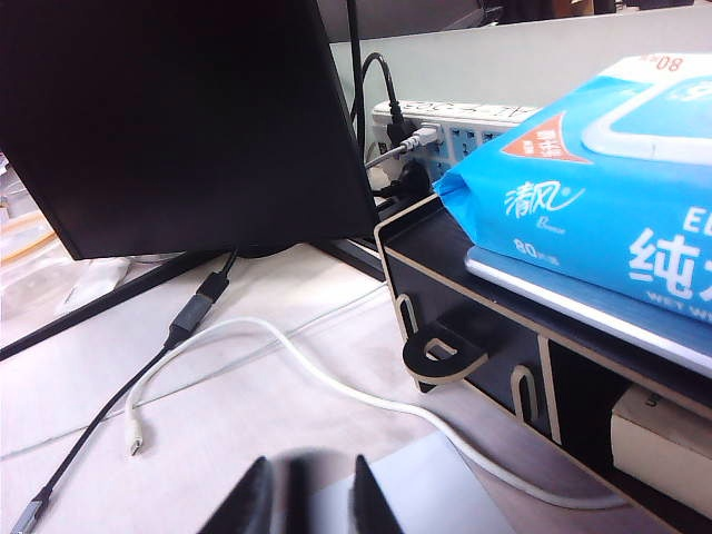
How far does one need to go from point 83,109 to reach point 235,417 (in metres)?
0.292

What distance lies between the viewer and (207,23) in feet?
1.160

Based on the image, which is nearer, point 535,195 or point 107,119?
point 535,195

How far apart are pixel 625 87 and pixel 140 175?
395 millimetres

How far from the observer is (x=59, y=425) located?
1.287ft

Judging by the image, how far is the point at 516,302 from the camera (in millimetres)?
200

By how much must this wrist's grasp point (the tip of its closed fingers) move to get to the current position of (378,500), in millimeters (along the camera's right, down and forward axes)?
(12, 0, -14)

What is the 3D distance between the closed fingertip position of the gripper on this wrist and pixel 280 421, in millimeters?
252

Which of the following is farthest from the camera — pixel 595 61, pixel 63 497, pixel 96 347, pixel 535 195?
pixel 96 347

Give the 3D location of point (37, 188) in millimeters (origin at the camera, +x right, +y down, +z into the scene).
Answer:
(-328, -78, 513)

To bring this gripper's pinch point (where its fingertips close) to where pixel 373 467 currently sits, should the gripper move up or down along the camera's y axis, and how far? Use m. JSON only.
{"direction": "down", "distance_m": 0.076}

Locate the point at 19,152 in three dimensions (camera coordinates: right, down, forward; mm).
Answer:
(-331, -109, 490)

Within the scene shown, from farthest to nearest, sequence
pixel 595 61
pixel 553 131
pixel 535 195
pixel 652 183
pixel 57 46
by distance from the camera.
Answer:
pixel 57 46, pixel 595 61, pixel 553 131, pixel 535 195, pixel 652 183

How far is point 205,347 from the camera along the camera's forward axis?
434mm

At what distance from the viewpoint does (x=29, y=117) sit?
45.8cm

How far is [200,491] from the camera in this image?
30.2 cm

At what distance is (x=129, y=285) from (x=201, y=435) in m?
0.272

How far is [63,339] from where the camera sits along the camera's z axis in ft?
1.679

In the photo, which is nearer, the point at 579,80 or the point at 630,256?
the point at 630,256

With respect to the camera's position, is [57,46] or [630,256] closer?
[630,256]

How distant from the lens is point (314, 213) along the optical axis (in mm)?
424

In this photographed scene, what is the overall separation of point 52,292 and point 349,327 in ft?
1.379

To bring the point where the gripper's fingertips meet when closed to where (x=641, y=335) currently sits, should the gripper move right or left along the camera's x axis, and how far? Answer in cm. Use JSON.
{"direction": "right", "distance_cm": 9.6}

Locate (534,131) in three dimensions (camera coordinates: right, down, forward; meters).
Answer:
(0.069, -0.053, 0.203)

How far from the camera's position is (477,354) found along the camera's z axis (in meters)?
0.231

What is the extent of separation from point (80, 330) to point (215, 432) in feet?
0.864

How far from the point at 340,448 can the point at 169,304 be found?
29.3 centimetres
